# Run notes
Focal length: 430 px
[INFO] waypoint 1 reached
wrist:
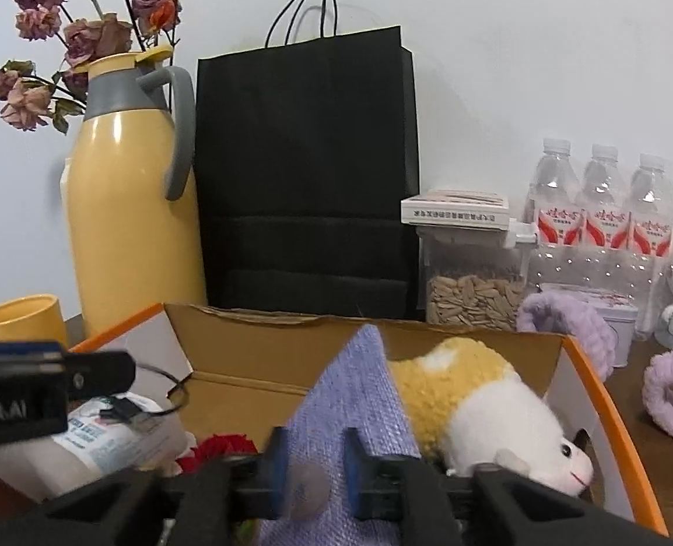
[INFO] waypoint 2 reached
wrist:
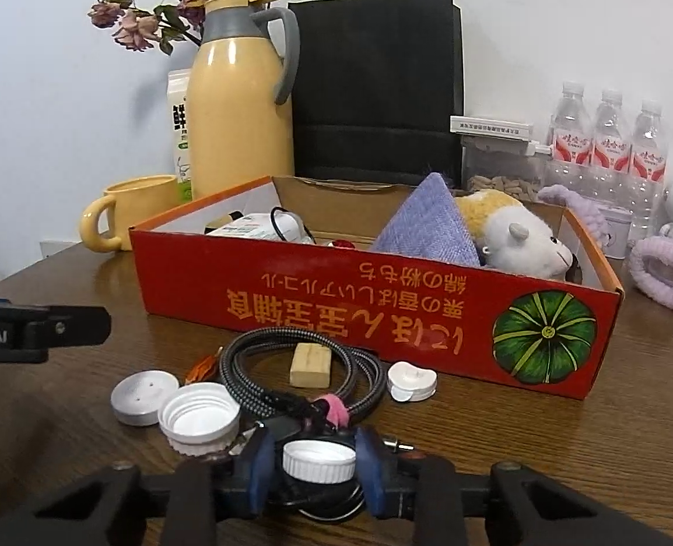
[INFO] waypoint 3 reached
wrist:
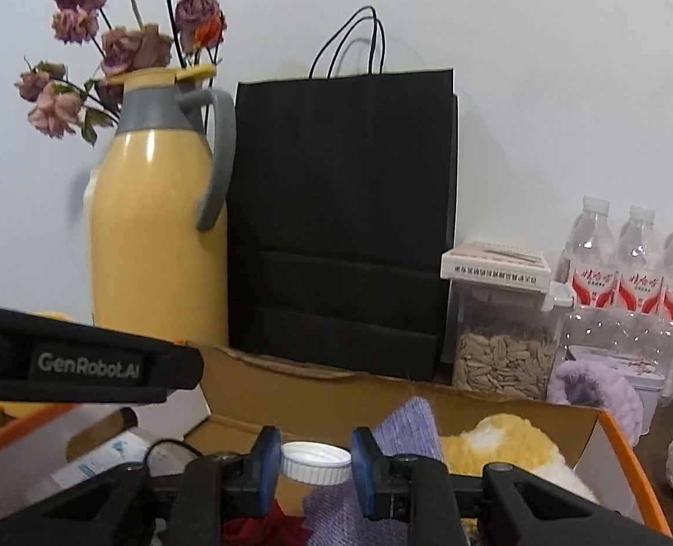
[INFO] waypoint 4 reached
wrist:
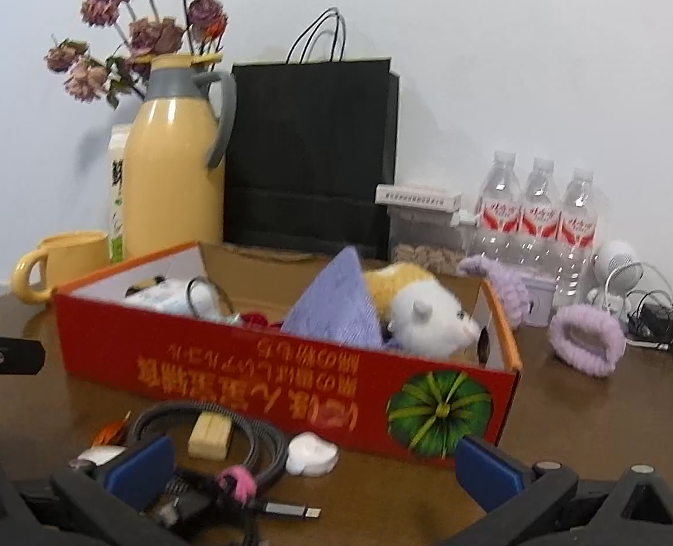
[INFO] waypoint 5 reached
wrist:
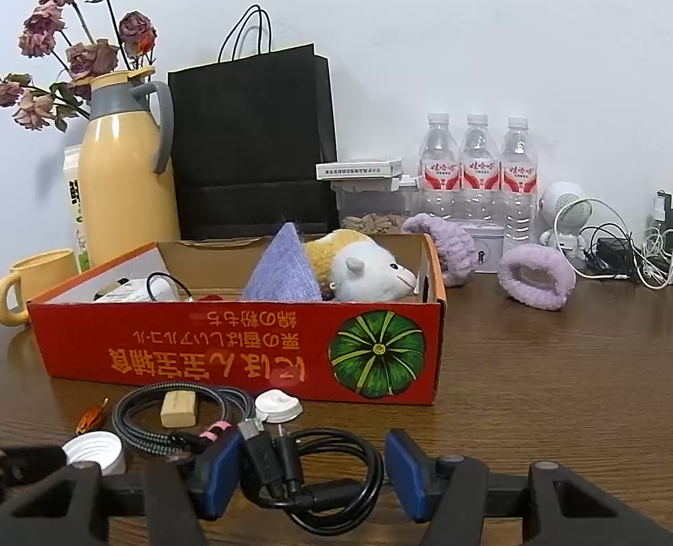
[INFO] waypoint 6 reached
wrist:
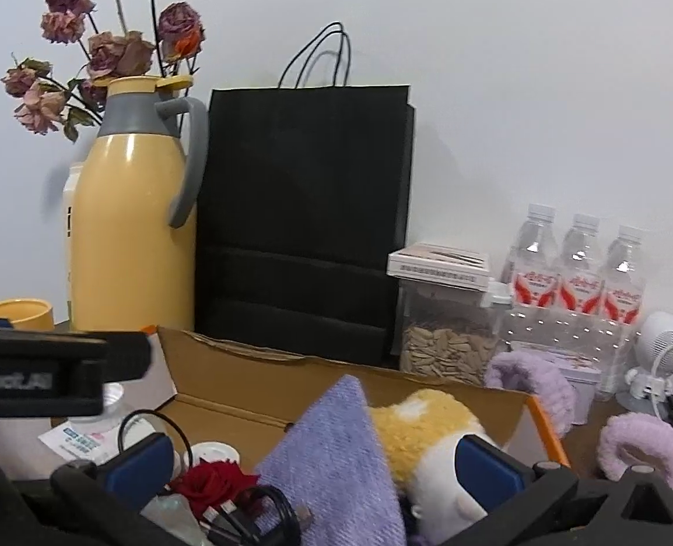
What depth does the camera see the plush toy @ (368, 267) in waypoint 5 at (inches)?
12.4 in

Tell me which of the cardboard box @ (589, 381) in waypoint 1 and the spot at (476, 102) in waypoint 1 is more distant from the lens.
the spot at (476, 102) in waypoint 1

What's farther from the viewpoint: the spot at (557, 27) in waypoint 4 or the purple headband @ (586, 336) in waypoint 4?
the spot at (557, 27) in waypoint 4

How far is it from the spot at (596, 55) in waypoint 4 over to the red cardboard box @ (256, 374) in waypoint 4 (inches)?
26.8 in

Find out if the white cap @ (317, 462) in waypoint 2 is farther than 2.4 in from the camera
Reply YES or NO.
YES

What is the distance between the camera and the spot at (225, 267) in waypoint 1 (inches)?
19.8 in

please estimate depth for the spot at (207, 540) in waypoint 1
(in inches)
2.2 in

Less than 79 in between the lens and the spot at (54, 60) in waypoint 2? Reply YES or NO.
YES

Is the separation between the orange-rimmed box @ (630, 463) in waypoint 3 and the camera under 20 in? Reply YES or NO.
YES

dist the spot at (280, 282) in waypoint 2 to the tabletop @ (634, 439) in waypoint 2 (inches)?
8.9 in

